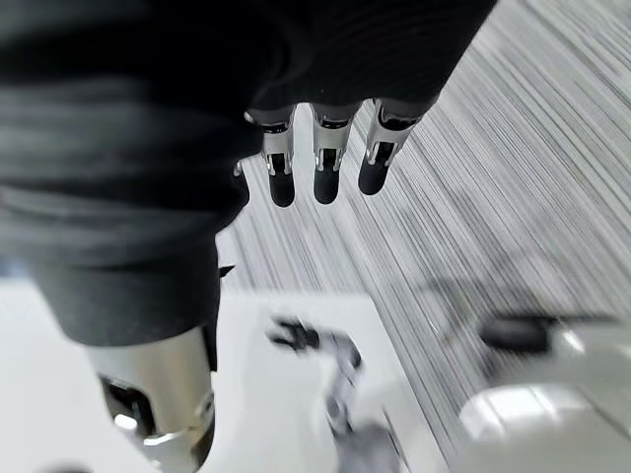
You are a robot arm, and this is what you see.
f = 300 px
- Quick one: depth of the surface at (176, 451)? (in inches) Digits only.
= 3.2
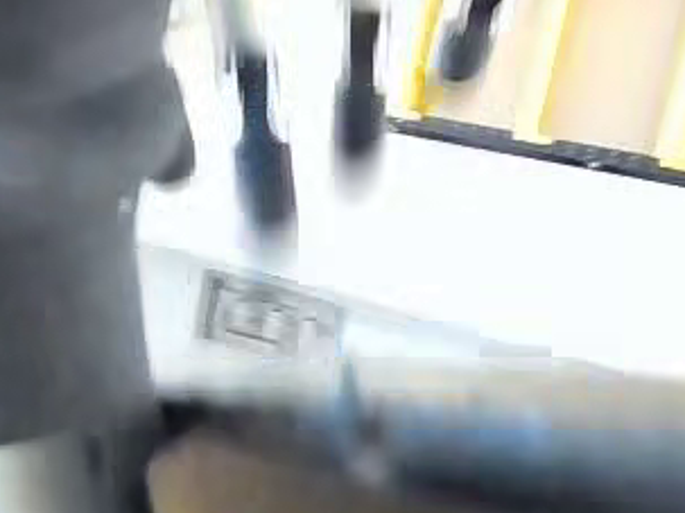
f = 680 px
- Quick one: depth of the surface at (93, 509)? (in inches) Digits only.
= 3.0
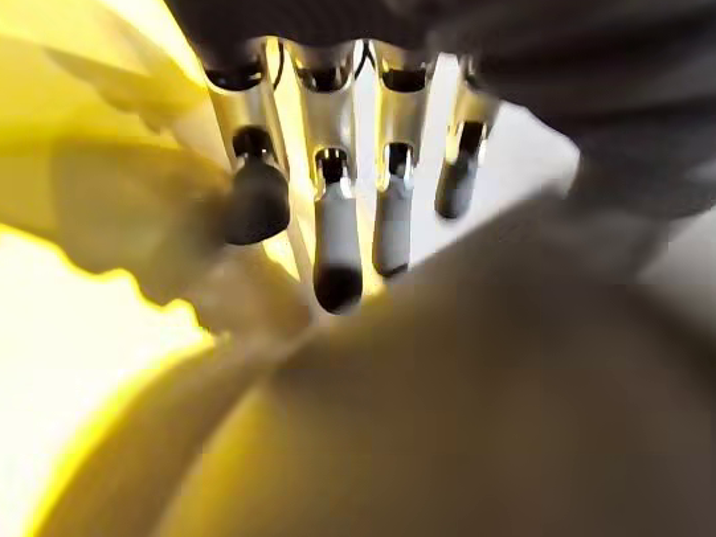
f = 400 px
- Quick one: depth of the surface at (37, 230)? (in inches) Digits only.
= 3.6
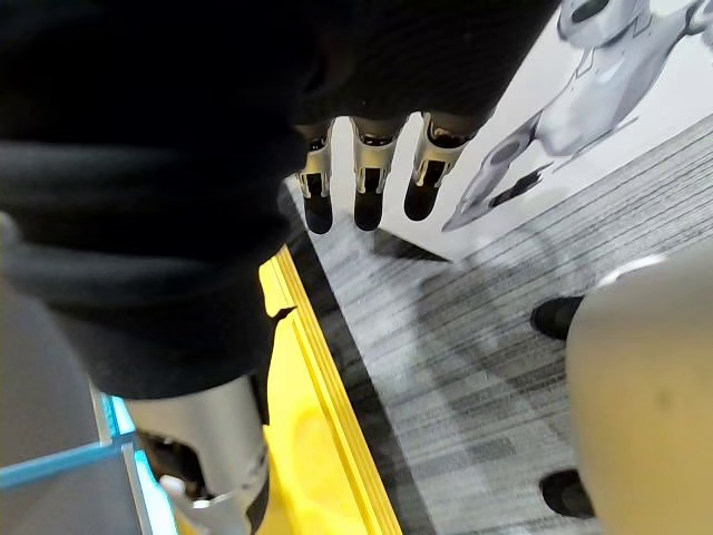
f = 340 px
- Quick one: depth of the surface at (627, 372)? (in inches) Digits only.
= 7.3
